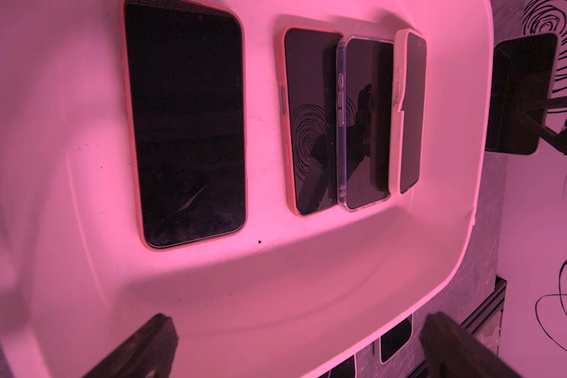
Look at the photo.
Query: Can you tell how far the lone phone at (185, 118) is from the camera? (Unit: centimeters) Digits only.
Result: 17.5
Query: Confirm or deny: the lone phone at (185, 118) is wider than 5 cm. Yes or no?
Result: yes
